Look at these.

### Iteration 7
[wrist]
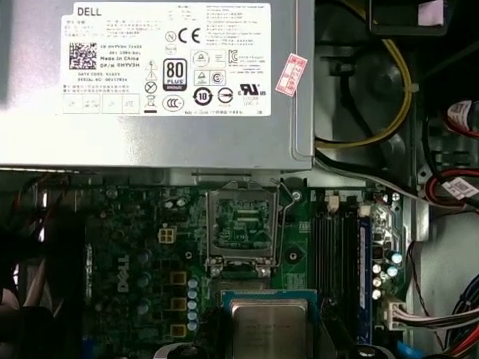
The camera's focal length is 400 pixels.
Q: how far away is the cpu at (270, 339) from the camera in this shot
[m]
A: 0.15
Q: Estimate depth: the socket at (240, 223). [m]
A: 0.29
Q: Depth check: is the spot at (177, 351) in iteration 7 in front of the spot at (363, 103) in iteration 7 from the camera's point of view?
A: yes
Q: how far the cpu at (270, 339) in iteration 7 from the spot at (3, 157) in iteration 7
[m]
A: 0.12

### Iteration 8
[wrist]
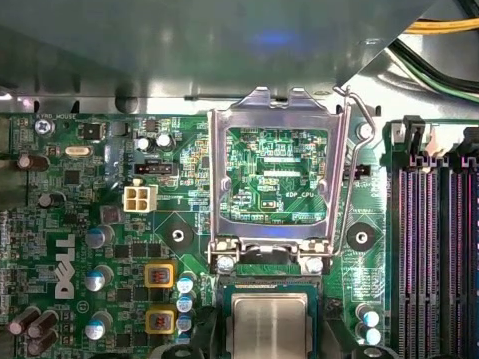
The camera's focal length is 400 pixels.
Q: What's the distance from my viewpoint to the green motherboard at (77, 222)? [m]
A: 0.16
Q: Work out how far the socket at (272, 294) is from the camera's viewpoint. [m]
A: 0.16
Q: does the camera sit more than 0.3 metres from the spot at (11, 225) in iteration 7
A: no
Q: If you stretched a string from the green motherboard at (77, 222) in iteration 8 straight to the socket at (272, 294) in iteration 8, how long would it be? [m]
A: 0.08
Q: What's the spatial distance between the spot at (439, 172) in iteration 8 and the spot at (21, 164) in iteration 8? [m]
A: 0.17
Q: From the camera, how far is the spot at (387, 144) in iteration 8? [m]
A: 0.16
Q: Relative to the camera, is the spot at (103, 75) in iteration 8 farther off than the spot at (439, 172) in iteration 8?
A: no
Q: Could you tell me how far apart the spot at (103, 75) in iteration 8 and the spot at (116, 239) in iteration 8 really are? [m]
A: 0.07
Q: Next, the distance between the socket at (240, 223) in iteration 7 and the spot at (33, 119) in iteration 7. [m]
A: 0.17
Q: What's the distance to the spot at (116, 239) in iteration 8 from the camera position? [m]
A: 0.16
